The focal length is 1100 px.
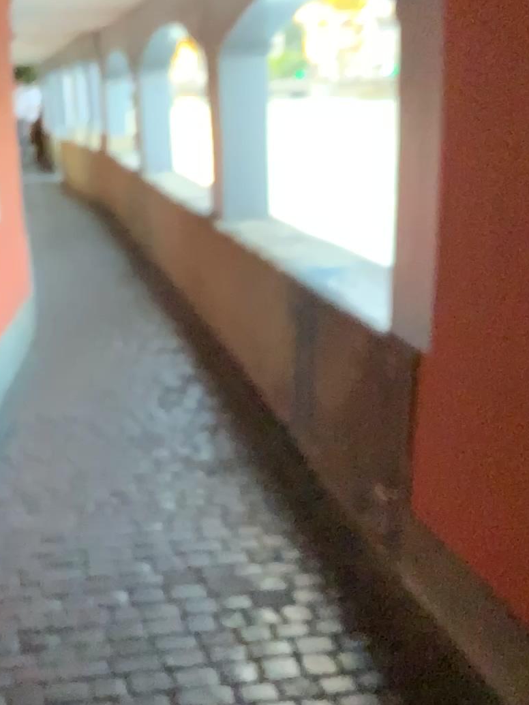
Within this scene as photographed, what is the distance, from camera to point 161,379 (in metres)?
4.64

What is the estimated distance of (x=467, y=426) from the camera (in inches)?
103

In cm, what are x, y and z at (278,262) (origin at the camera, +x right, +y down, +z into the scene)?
(5, -37, 460)

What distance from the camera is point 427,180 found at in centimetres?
272

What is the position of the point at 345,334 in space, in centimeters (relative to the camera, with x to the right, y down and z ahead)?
(25, -6, 355)

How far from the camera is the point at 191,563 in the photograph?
3109 millimetres

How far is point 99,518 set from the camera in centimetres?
341

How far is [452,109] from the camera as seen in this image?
262cm

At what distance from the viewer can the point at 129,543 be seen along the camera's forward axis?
324 cm

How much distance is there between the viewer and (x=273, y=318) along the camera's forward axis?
451 centimetres

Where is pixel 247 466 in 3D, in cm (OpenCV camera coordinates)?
(-6, 40, 385)

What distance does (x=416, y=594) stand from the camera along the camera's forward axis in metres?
2.83
